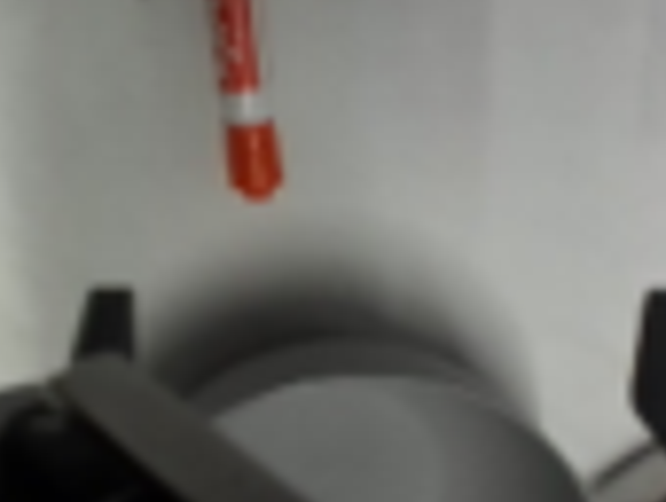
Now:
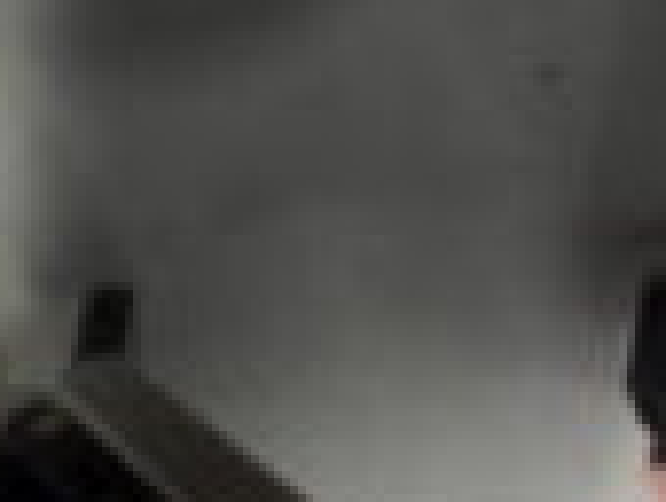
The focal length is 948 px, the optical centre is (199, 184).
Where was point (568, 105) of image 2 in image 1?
[150, 7]
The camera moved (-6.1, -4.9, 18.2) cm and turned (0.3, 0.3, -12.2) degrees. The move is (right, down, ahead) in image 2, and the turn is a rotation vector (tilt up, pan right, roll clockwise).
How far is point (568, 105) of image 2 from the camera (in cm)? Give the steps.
Match in image 1: (150, 7)
Lens distortion: small
Without the rotation = (150, 7) rotated by (-0.3, -0.3, 12.2) degrees = (183, 5)
Parallax in x = 183 - 568 = -385 px
Pixels from centre = 183 - 199 = -16 px
Depth = (focal length · move right - pixels from centre · move ahead) / parallax = (948 · (-6.1) - (-16) · 18.2) / (-385) = (-5782.8 - (-291.2)) / (-385) = -5491.6 / (-385) = 14.3 cm
